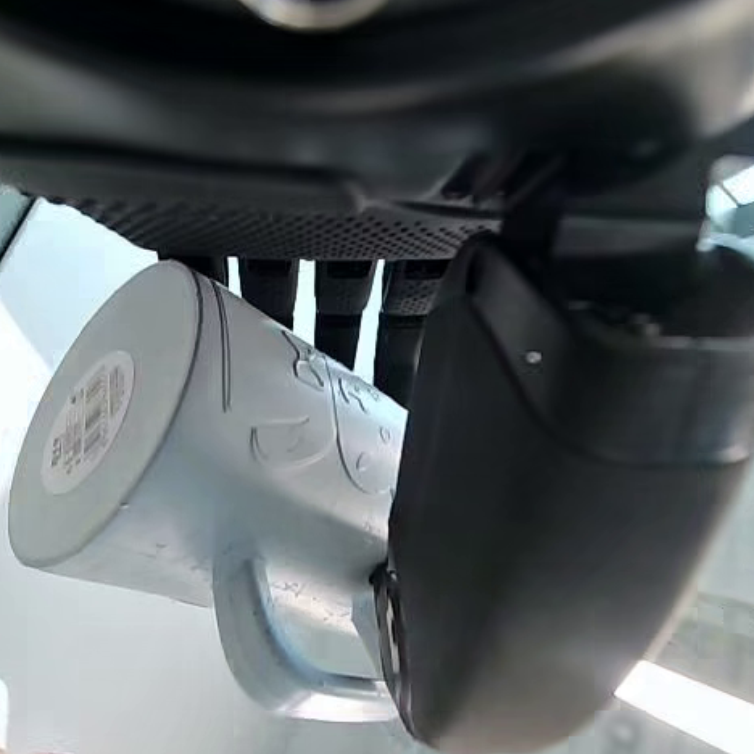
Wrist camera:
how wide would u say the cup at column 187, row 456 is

5.4 cm.

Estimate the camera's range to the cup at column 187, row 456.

7.4 cm.

